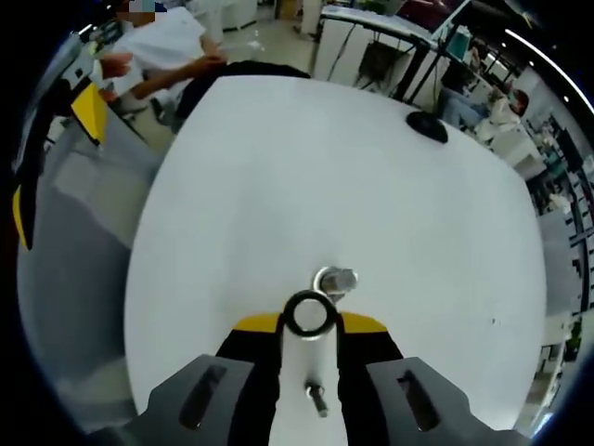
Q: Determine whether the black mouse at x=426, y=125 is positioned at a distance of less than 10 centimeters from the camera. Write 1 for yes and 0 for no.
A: 0
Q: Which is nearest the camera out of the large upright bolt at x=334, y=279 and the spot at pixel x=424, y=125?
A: the large upright bolt at x=334, y=279
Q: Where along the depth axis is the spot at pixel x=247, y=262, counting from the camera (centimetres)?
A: 19.9 centimeters
